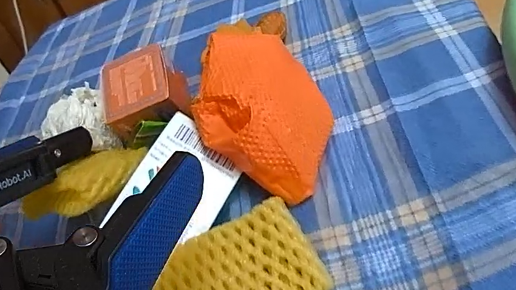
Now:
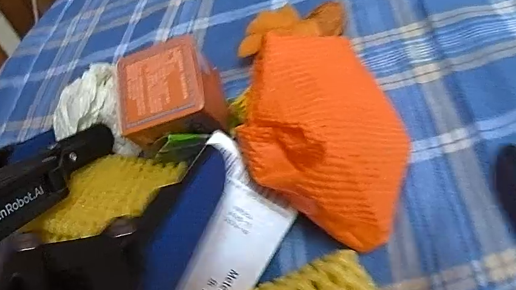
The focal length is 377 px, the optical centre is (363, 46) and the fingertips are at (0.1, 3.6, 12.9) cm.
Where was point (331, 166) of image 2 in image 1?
[261, 131]
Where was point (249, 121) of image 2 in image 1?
[199, 99]
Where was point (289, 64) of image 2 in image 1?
[230, 54]
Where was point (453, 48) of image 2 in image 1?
[376, 42]
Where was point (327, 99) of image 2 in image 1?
[261, 80]
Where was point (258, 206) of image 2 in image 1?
[210, 169]
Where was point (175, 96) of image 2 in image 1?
[147, 89]
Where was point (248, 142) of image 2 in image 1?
[199, 115]
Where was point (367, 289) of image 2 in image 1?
[291, 227]
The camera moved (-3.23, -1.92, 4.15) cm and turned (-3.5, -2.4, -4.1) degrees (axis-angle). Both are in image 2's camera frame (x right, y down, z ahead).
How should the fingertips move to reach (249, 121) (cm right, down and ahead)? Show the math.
Same point in image 1: (199, 99)
Lens distortion: noticeable, but triangulation still works here
Corrected for the turn = (199, 99) rotated by (3.5, 2.4, 4.1) degrees = (216, 64)
Disparity in y = 64 − 121 = -57 px
Pixels from centre = 64 − 46 = 18 px
Depth = (focal length × move down − pixels from centre × move ahead) / disparity = (377 × (-1.92) − 18 × 4.15) / (-57) = (-723.84 − 74.7) / (-57) = -798.54 / (-57) = 14.0 cm
Right of the camera ≈ -4.5 cm
Down from the camera ≈ 2.9 cm
Offset = (right, down, depth) − fingertips = (-4.5, 2.9, 14.0) − (0.1, 3.6, 12.9) = (-4.6, -0.7, 1.1) cm
Between the fingers? maybe
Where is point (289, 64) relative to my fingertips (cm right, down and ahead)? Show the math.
Same point in image 1: (230, 54)
Lens distortion: too large to triangulate
Depth by eye ≈ 15.0 cm
Right of the camera = (x − centre x) × depth / focal length = (289 − 363) × 15.0 / 377 = -2.9 cm
Down from the camera = (y − centre y) × depth / focal length = (64 − 46) × 15.0 / 377 = 0.7 cm
Offset = (right, down, depth) − fingertips = (-2.9, 0.7, 15.0) − (0.1, 3.6, 12.9) = (-3.0, -2.9, 2.1) cm
Between the fingers? no
